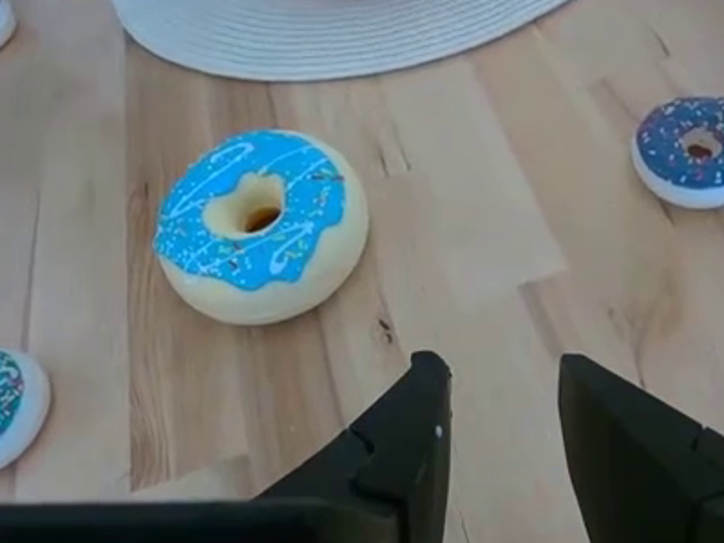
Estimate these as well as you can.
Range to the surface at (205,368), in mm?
About 235 millimeters
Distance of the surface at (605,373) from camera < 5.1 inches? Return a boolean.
True
